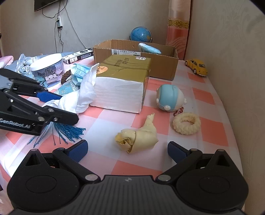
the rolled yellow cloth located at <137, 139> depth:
12.9 cm
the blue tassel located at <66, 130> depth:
16.4 cm
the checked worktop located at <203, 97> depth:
24.4 cm
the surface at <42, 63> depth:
23.8 cm
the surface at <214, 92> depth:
27.0 cm
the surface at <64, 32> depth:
118.8 cm
